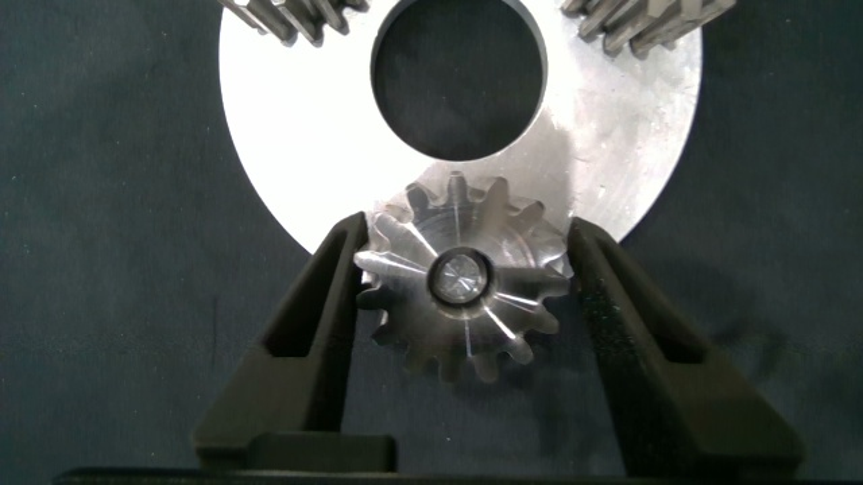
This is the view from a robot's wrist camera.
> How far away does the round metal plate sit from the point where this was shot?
128 mm
